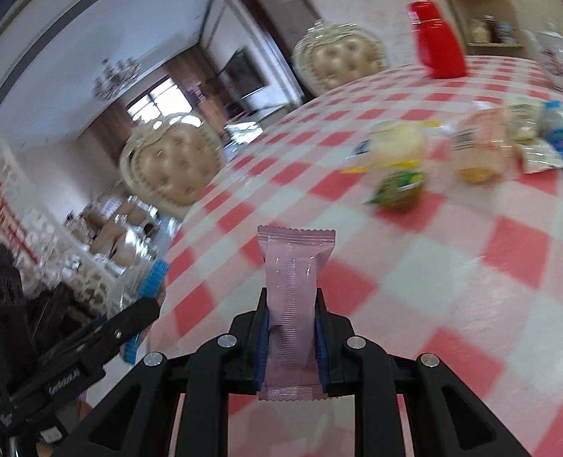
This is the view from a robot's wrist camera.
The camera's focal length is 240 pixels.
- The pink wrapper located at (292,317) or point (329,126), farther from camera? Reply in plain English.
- Of the two, the pink wrapper located at (292,317) and point (329,126), the farther is point (329,126).
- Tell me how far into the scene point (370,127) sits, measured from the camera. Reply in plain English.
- In camera coordinates, point (370,127) has a depth of 383 mm.
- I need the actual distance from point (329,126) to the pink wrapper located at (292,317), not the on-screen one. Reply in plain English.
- A straight line from point (329,126) to the pink wrapper located at (292,317) would be 476 mm long.
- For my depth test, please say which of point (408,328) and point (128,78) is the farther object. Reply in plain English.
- Of point (408,328) and point (128,78), the more remote from the camera is point (128,78).
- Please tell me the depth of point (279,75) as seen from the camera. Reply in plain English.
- The camera is separated from point (279,75) by 2533 mm.
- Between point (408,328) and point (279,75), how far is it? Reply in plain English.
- Going straight from point (279,75) to point (408,328) covers 3089 mm.
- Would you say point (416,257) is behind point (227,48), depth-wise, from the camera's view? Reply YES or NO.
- NO
